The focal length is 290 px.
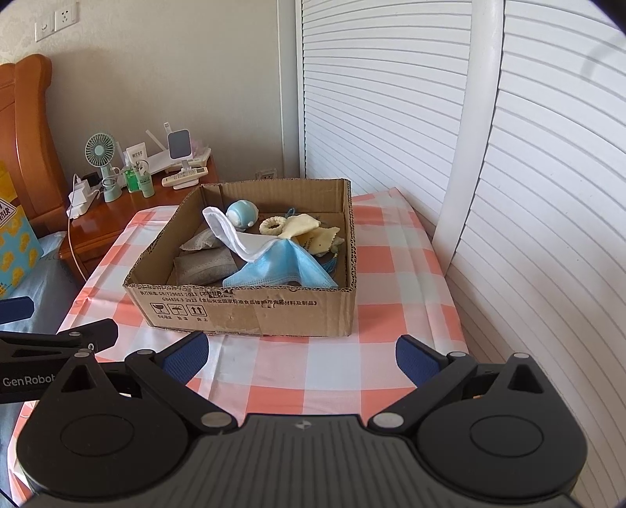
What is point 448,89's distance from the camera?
1.125ft

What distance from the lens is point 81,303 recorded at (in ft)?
1.149

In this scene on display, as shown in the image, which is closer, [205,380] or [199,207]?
[205,380]

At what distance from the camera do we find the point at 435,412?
6.1 centimetres

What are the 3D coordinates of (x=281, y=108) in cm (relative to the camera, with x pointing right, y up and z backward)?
(-8.6, 56.7, -93.2)

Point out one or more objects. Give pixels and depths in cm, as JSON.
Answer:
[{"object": "checked table", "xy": [333, 375], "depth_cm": 28.0}, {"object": "box", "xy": [250, 313], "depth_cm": 28.6}]

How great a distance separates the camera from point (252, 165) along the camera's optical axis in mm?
1048

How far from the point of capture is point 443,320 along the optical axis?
320 mm

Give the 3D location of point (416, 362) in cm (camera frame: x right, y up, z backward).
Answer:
(4.8, -4.1, -11.7)

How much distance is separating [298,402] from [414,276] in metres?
0.227

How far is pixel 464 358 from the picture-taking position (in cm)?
8.9

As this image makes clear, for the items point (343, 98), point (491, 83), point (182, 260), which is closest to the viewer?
point (491, 83)

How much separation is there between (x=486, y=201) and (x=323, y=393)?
11.99 inches

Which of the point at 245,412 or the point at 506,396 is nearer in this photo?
the point at 506,396

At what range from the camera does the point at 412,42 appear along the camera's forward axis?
0.362m

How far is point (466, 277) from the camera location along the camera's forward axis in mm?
391

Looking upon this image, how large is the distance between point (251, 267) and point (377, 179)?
0.423m

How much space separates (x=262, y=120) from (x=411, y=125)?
65.7 cm
